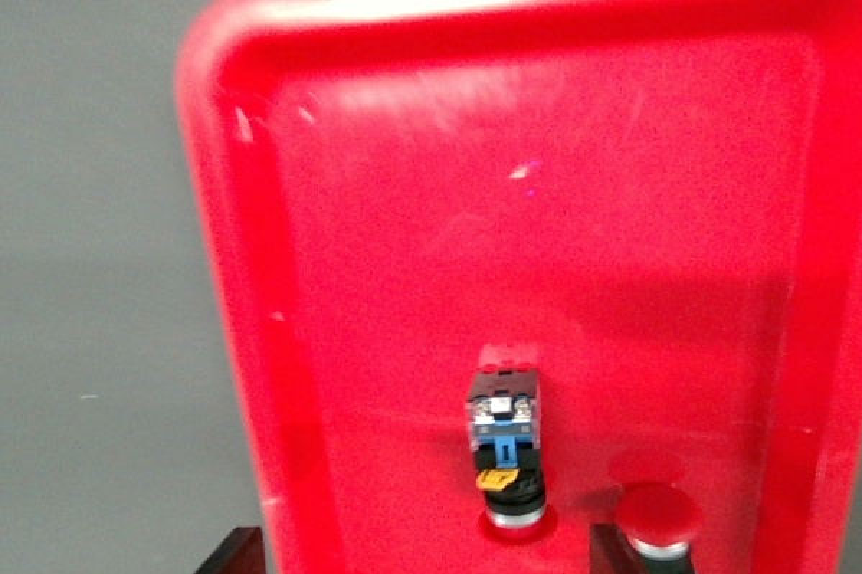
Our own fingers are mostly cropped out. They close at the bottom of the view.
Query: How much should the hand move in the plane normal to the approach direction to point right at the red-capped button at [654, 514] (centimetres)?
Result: 9.8 to the right and 2.1 down
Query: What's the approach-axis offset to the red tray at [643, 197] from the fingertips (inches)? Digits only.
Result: 3.0
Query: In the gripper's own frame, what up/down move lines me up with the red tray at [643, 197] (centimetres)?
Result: 12.0 up
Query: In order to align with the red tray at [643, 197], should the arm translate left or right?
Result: right
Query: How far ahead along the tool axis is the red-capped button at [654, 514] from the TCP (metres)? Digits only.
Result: 0.092
